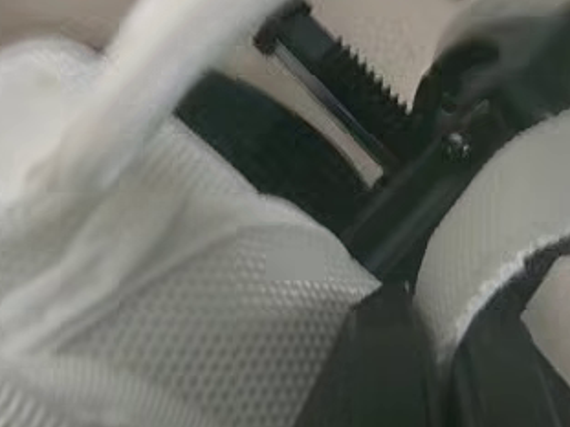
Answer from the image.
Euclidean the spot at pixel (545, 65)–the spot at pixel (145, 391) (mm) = 86
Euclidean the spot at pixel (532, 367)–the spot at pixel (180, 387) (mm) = 38
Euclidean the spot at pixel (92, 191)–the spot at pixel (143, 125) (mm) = 9
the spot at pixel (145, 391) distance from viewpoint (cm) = 7.9
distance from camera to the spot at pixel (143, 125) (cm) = 8.1
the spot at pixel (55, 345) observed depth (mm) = 76
